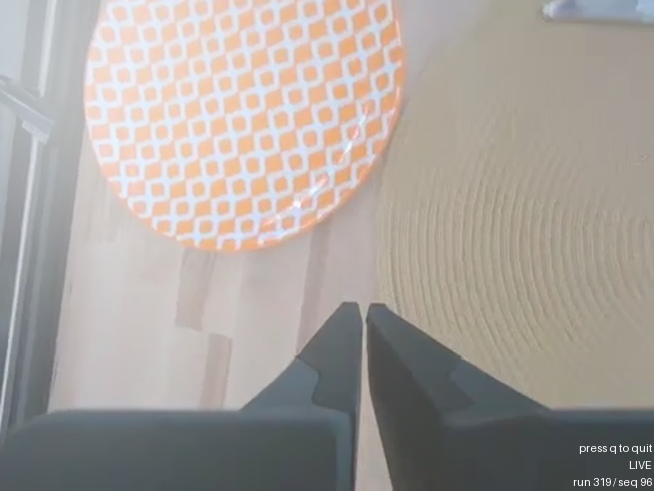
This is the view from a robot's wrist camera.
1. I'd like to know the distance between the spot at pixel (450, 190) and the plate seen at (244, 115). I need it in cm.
13.7
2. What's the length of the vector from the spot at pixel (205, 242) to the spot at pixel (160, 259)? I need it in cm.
5.2
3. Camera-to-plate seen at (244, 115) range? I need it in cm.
28.3
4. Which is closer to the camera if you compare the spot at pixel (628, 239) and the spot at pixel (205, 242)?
spot at pixel (628, 239)
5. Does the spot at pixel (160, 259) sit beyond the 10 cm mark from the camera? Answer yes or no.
Yes
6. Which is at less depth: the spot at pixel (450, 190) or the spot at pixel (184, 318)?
spot at pixel (450, 190)
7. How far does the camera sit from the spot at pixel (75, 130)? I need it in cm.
31.5
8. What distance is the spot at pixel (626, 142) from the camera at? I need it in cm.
23.5
